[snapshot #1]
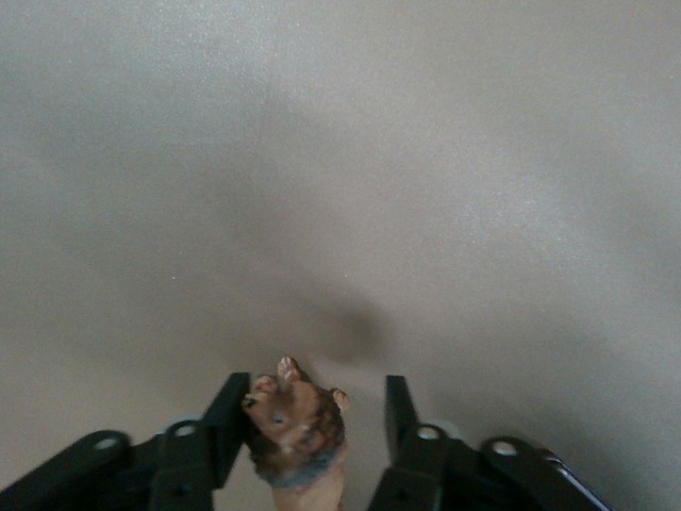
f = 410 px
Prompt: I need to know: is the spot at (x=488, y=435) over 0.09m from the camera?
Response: Yep.

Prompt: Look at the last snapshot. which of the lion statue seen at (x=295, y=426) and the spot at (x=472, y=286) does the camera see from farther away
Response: The spot at (x=472, y=286).

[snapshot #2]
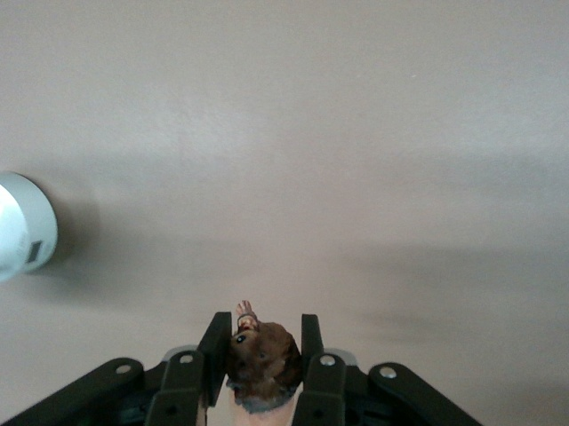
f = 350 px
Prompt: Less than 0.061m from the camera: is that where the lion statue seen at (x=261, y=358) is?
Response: Nope.

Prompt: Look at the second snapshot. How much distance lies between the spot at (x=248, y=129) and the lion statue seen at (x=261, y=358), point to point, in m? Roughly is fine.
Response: 0.24m.

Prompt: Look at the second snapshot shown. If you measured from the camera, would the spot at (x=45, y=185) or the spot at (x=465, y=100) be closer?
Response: The spot at (x=465, y=100).

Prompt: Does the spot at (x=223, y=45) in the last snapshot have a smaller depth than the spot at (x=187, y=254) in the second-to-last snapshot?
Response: Nope.

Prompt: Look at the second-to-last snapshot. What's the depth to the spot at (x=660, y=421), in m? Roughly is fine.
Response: 0.19m.

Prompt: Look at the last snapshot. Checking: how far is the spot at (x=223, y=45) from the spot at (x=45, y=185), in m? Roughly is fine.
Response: 0.25m.

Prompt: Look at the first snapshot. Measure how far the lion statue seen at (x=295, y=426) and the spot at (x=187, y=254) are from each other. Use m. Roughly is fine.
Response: 0.10m.

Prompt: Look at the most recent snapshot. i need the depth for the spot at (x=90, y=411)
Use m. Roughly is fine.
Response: 0.09m.

